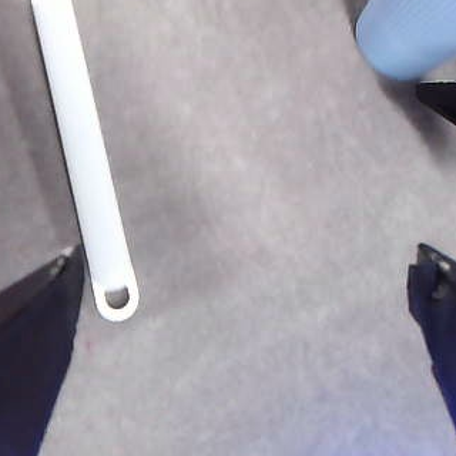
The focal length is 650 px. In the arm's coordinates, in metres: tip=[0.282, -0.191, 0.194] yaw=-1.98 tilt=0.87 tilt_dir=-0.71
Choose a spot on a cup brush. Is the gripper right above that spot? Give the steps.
Cup brush: pixel (67, 81)
Where the gripper would land: (114, 374)
Error right in the picture ~ -0.037 m
Error up in the picture ~ 0.129 m
Picture right, in the arm's axes = (cos(yaw), sin(yaw)) = (cos(-1.98), sin(-1.98)) = (-0.398, -0.917)
Picture up, in the arm's axes = (-sin(yaw), cos(yaw)) = (0.917, -0.398)
Move = error right * picture right + error up * picture up = -0.037 * (-0.398, -0.917) + 0.129 * (0.917, -0.398) = (0.133, -0.017) m
Goal = tip + move = (0.282, -0.191) + (0.133, -0.017) = (0.415, -0.208) m
Distance to move = sqrt(0.133**2 + (-0.017)**2) = 0.134 m
Lined up (within 0.02 m)? 0.134 >= 0.02, so no
